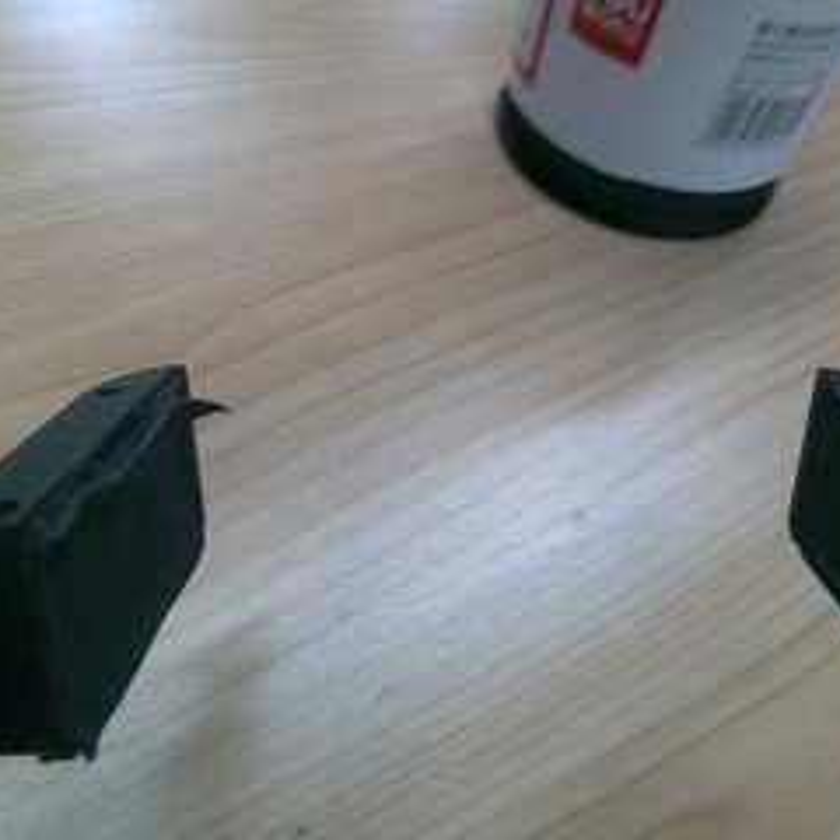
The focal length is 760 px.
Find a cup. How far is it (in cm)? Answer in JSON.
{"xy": [680, 106], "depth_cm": 17.1}
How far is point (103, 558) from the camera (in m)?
0.074
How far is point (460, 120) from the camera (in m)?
0.214
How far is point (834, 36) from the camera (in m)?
0.160
